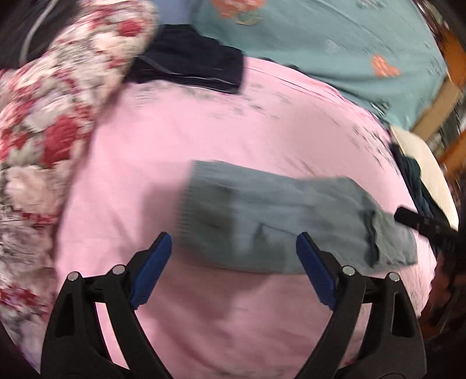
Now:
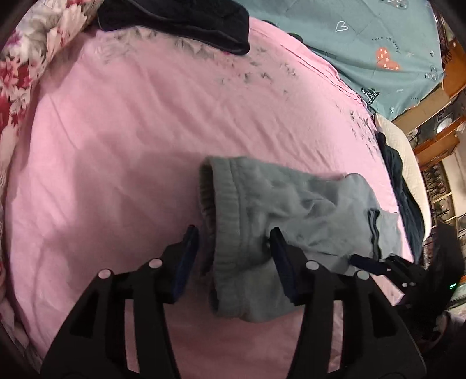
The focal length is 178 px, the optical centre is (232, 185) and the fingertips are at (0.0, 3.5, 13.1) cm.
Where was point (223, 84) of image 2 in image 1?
[220, 117]
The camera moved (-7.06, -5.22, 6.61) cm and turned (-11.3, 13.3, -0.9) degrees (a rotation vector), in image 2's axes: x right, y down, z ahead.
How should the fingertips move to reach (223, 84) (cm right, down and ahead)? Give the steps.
Same point in image 1: (220, 117)
Lens distortion: noticeable, but triangulation still works here
Corrected for the turn = (220, 117) rotated by (11.3, -13.3, 0.9) degrees = (175, 68)
Shift in x = 175 − 223 = -48 px
Pixels from centre = 175 − 232 = -57 px
Depth = (focal length × move right − pixels from centre × move ahead) / shift = (178 × (-7.06) − (-57) × 6.61) / (-48) = (-1256.68 − (-376.77)) / (-48) = -879.91 / (-48) = 18.3 cm
Right of the camera ≈ -1.0 cm
Down from the camera ≈ -11.6 cm
From the fingertips = (right, down, depth) − fingertips = (-1.0, -11.6, 18.3) − (0.0, 3.5, 13.1) = (-1.0, -15.1, 5.2) cm
Between the fingers? no
